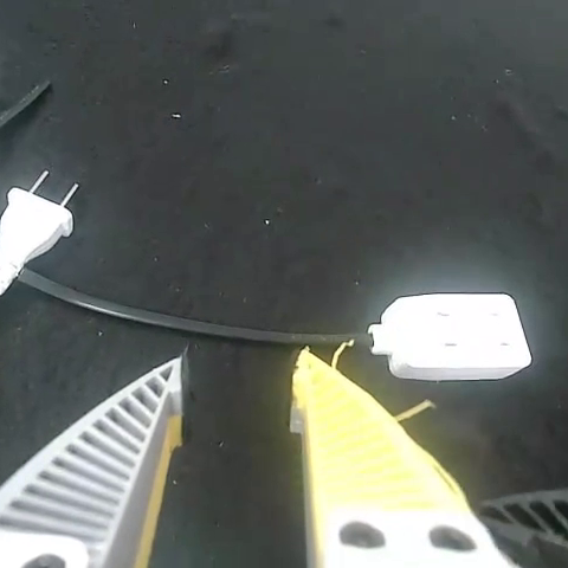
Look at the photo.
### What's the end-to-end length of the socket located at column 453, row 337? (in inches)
2.3 inches

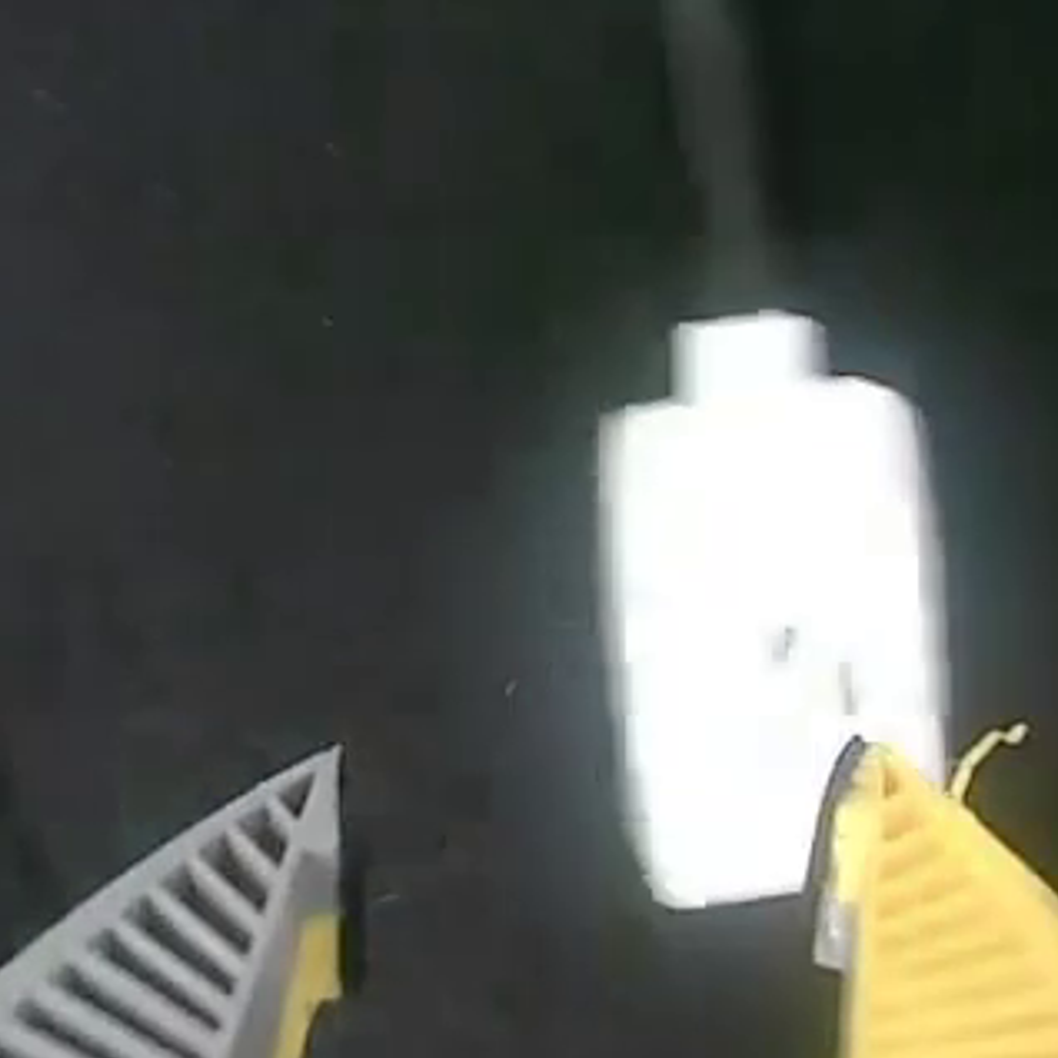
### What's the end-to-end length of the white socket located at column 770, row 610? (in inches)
2.5 inches

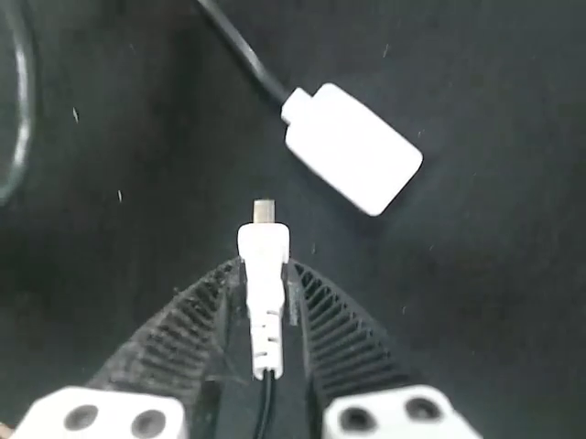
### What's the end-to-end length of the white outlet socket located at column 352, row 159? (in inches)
2.2 inches

